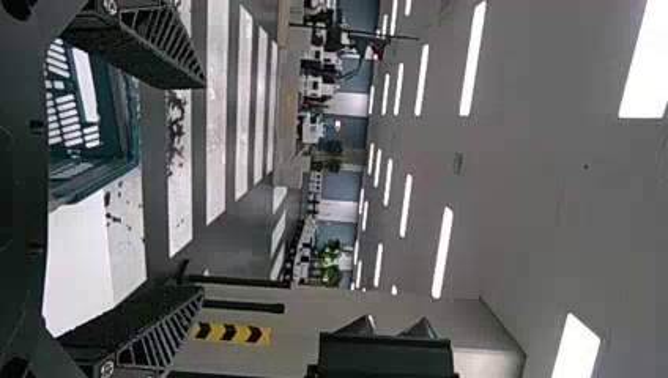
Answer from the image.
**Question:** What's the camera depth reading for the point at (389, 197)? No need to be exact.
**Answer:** Somewhere near 8.3 metres.

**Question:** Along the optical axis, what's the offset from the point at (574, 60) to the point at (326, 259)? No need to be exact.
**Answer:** Roughly 8.6 metres farther from the camera.

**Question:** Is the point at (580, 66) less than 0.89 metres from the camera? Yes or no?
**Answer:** No

